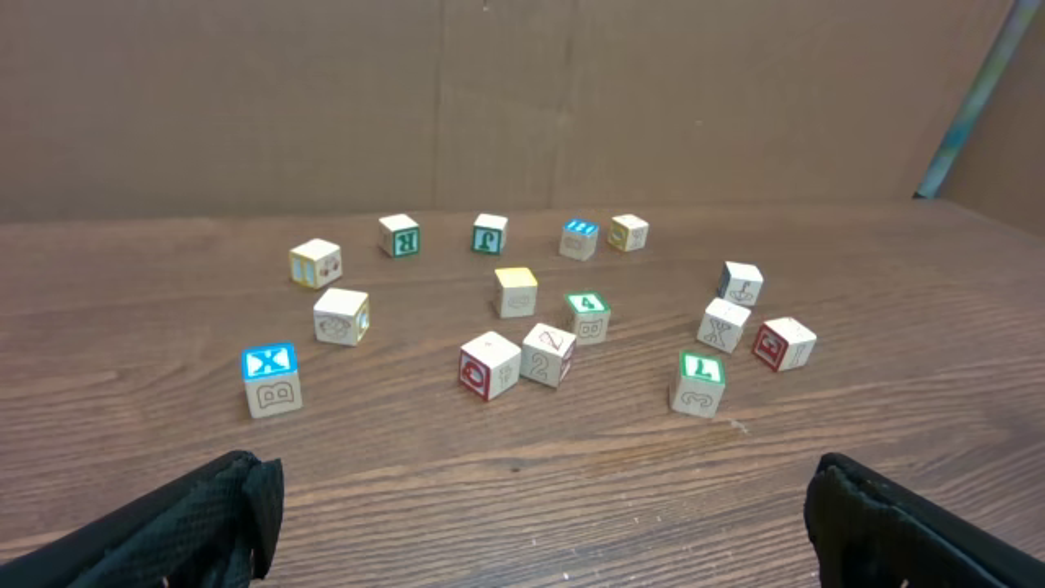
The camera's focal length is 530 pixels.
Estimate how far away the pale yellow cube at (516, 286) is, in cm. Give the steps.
Actual size: about 4.1 cm
Edge pixels: (515, 269), (518, 318)
Apparent size = sqrt((518 - 515)^2 + (318 - 269)^2) = 49 px
Distance = focal length * actual size / apparent size = 530 * 4.1 / 49 = 44.3 cm
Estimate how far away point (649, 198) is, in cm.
72.2
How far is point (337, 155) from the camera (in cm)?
57.3
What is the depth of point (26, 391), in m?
0.319
